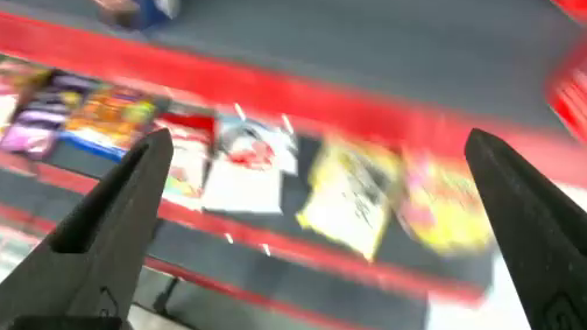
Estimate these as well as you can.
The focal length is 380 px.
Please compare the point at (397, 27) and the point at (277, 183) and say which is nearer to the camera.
the point at (397, 27)
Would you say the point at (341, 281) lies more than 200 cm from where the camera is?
no
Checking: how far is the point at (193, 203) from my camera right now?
70.2 cm
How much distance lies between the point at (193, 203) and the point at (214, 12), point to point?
43.2 cm
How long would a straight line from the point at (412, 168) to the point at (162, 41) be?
42.2 cm
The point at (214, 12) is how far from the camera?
33.6 cm
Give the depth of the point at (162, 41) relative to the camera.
31.6 cm
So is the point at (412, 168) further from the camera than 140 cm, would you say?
no
